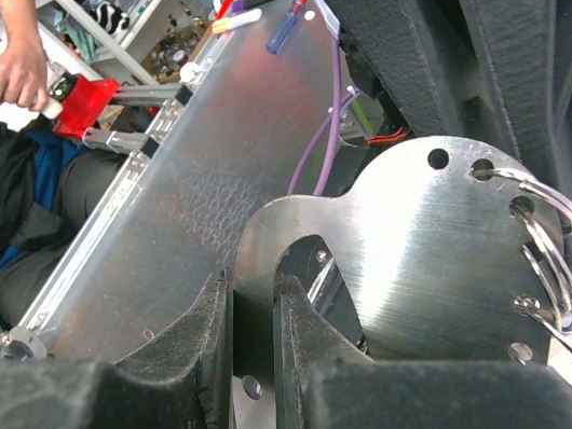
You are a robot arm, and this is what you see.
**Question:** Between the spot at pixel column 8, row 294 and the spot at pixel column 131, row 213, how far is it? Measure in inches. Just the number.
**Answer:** 14.8

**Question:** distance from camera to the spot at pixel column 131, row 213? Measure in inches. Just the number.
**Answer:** 26.9

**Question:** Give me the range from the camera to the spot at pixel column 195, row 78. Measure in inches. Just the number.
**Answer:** 31.6

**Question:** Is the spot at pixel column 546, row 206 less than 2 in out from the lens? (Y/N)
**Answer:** N

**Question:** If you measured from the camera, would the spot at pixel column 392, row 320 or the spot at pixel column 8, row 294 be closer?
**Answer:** spot at pixel column 392, row 320

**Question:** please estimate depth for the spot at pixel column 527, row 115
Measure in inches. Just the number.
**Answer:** 3.4

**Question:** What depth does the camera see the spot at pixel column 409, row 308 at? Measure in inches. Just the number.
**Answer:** 4.2

